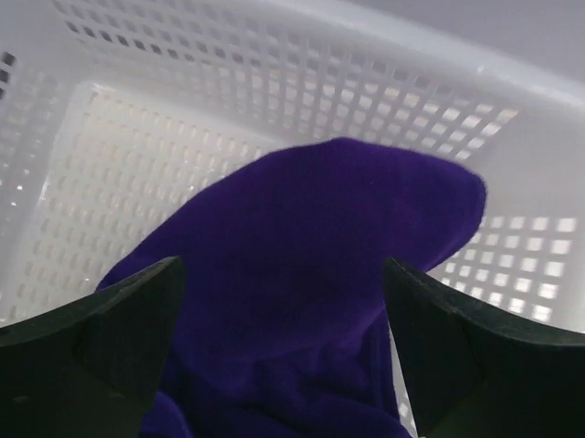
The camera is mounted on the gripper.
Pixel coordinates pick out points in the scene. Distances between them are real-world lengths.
Measure how far point [168, 416] and point [58, 149] are from each other.
20.6 cm
dist point [92, 145] to point [403, 226]?
22.9 cm
Compute the depth of point [403, 226] in camera coordinates.
20.5 cm
Which one is closer up, point [92, 145] or point [168, 416]?
Point [168, 416]
Tell me the distance between the camera and point [58, 149].
27.0 cm
What's the depth to point [292, 313]?
21.0 cm
What's the depth of point [171, 112] in this frame?
26.8 cm
